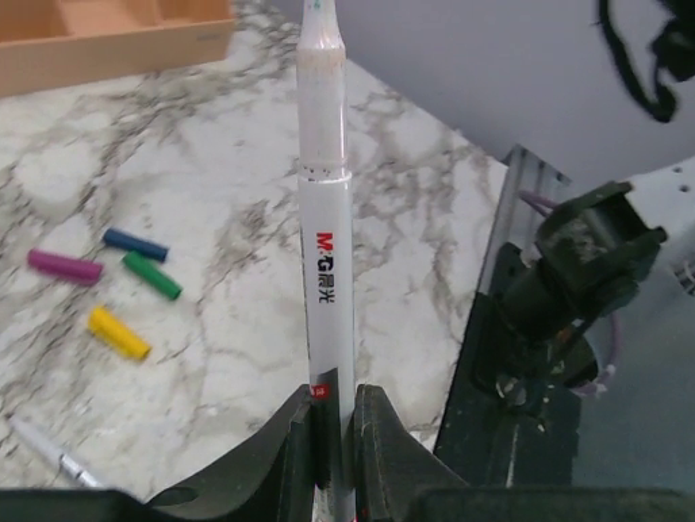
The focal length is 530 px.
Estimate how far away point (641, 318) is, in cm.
61.8
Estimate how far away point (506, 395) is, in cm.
44.6
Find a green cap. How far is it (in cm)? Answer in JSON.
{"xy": [134, 260], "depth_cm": 35.0}
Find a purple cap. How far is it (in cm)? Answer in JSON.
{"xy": [80, 271], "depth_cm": 32.9}
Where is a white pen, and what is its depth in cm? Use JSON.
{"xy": [323, 169], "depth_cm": 9.3}
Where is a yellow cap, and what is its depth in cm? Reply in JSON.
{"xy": [104, 325], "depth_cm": 31.7}
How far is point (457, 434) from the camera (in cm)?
40.8
